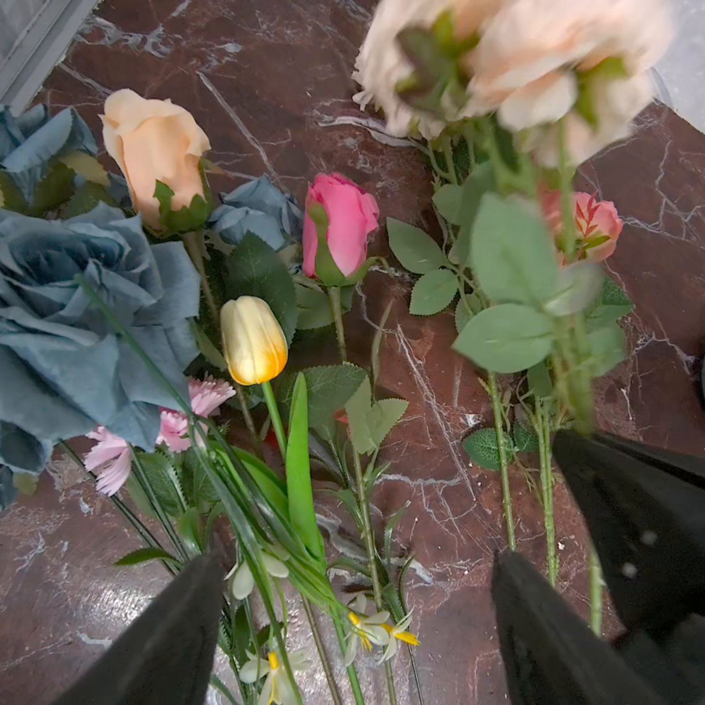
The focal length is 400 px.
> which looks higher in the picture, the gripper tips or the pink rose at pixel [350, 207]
In the picture, the pink rose at pixel [350, 207] appears higher than the gripper tips.
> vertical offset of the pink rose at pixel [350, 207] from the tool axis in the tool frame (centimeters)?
Shift 5.6cm up to line up.
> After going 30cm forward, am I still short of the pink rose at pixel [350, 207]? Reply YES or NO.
NO.
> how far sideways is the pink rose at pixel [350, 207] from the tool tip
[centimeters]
0.4cm to the left or so.
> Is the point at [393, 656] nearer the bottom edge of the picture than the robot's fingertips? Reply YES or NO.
YES.
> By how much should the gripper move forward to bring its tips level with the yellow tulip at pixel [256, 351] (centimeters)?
Approximately 11.6cm.
